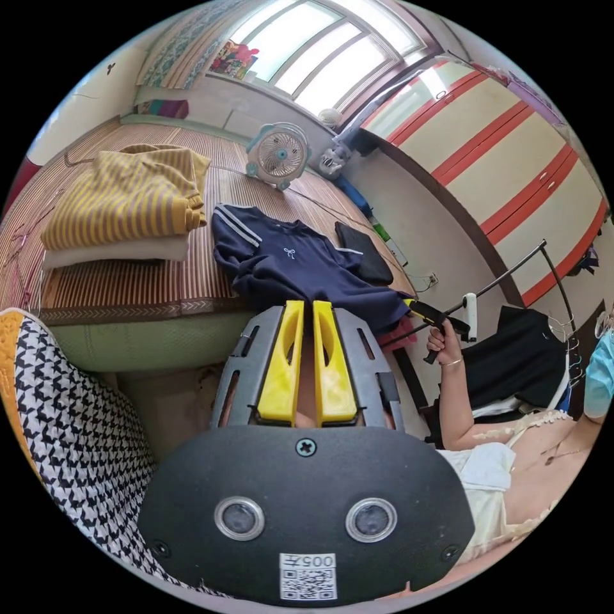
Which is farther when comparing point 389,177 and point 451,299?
point 389,177

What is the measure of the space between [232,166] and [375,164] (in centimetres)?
153.0

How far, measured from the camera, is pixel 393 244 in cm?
144.6

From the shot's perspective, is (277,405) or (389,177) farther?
(389,177)

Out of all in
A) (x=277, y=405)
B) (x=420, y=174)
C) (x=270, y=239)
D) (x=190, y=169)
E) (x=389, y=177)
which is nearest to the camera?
(x=277, y=405)

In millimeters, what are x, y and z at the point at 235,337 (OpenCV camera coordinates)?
(-149, 55, 343)

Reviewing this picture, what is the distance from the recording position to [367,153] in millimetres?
1346

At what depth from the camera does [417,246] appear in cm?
129.8

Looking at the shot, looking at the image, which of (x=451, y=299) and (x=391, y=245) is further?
(x=391, y=245)

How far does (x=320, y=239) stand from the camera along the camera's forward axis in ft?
2.153

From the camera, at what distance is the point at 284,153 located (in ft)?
1.934

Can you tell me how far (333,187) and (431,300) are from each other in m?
1.279

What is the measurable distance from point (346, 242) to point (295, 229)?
0.239 meters

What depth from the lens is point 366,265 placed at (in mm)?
731

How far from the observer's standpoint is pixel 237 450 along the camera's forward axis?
0.044 meters

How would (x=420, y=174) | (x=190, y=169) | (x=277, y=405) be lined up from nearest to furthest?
(x=277, y=405) → (x=190, y=169) → (x=420, y=174)

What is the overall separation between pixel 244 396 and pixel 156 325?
11.43 inches

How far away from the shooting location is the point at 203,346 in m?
0.301

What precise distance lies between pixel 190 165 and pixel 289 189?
674 millimetres

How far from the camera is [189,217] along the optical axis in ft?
0.670

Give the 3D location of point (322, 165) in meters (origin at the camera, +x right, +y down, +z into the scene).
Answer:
(0.134, -1.368, 1.377)

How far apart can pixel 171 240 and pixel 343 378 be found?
31.4 centimetres

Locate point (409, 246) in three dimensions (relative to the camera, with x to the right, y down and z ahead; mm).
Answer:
(867, -547, 1356)
